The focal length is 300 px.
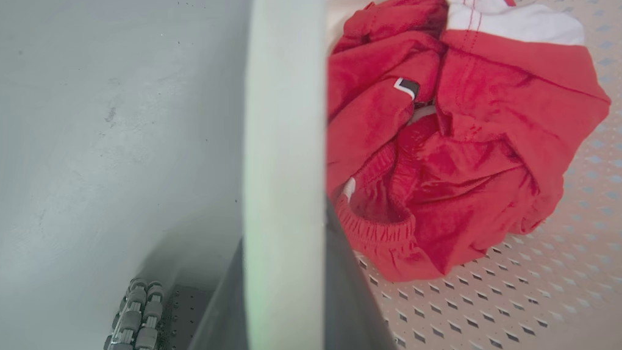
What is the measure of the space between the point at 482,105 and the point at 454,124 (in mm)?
26

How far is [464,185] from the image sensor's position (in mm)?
225

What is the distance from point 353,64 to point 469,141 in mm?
100

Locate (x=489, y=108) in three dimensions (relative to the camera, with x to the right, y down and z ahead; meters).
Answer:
(0.125, -0.047, 0.211)

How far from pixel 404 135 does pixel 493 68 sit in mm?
74

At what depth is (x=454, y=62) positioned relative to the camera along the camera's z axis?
8.04 inches

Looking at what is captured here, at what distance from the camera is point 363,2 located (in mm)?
232

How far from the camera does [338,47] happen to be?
0.761ft

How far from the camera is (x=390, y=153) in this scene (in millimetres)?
231

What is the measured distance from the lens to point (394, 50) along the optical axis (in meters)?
0.214

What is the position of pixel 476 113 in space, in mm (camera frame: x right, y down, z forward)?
(116, -43, 211)

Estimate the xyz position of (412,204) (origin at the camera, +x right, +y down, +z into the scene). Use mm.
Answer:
(78, 23, 234)

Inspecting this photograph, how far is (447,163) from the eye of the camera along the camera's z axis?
0.717ft

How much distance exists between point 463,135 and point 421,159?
0.106 feet

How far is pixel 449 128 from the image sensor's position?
8.32 inches

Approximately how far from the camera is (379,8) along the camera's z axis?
22.5 centimetres

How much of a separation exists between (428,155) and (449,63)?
64 millimetres

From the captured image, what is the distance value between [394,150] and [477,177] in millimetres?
61
